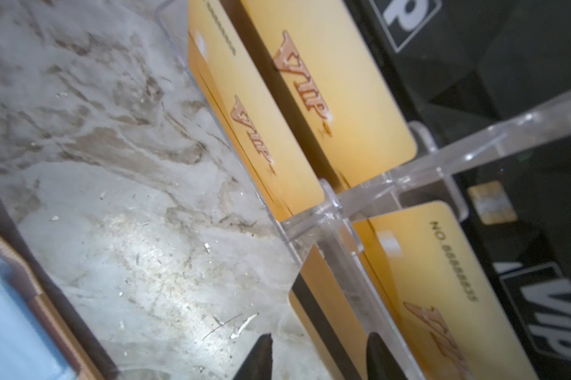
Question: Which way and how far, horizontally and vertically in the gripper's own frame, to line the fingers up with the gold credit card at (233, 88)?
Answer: 0.034 m left, 0.082 m up.

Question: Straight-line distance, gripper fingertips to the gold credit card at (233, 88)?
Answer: 0.099 m.

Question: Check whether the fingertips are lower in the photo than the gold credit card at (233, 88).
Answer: Yes.

